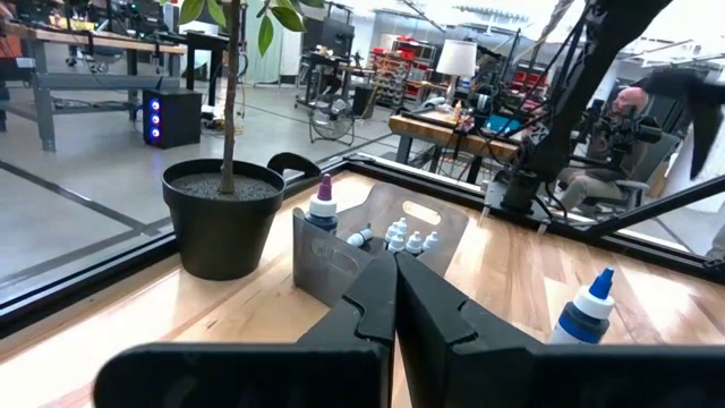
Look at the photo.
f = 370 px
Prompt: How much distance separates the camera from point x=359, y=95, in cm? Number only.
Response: 396.7

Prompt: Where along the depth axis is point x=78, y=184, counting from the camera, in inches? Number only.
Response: 82.5

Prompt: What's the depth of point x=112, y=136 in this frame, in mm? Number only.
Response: 2889

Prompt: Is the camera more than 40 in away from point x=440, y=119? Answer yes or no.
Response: Yes.

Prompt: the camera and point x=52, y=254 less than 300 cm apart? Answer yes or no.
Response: Yes.

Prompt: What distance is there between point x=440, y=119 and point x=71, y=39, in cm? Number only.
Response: 195.7

